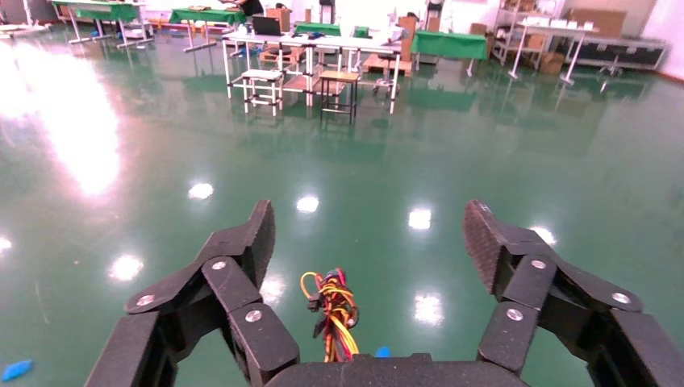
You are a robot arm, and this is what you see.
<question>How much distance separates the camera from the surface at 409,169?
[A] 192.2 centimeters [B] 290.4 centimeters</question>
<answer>[B] 290.4 centimeters</answer>
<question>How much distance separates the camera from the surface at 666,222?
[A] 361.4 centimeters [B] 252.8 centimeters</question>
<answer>[B] 252.8 centimeters</answer>
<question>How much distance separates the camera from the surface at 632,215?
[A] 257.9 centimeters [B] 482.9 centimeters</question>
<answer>[A] 257.9 centimeters</answer>
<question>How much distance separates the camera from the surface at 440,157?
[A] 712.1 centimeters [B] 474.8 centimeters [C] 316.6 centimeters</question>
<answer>[C] 316.6 centimeters</answer>
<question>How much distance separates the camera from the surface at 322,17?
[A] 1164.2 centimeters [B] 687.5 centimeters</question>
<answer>[B] 687.5 centimeters</answer>
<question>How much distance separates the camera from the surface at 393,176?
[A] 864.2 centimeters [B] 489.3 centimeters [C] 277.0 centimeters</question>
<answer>[C] 277.0 centimeters</answer>
